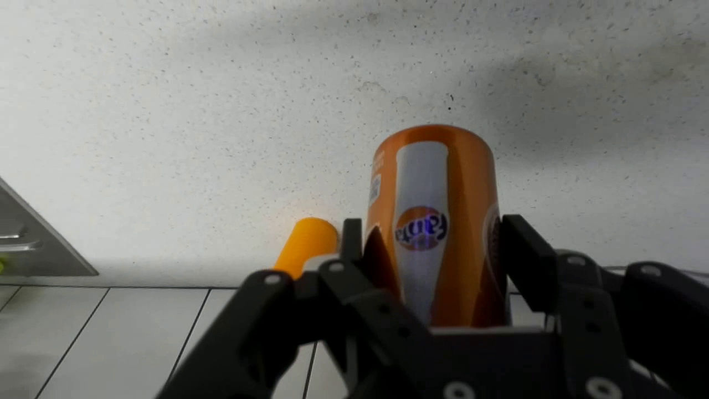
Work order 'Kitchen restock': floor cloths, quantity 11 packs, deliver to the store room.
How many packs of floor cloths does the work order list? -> The work order lists 11 packs of floor cloths.
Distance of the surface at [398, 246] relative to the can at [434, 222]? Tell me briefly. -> About 14 mm apart.
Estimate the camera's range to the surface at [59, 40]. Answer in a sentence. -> It's about 374 mm away.
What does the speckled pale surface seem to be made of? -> Stone or a stone-like laminate
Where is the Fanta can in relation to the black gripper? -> The Fanta can is held between the fingers of the black gripper.
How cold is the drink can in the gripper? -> I can't tell its temperature from the photo.
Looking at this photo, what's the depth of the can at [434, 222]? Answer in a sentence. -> I'd estimate 133 mm.
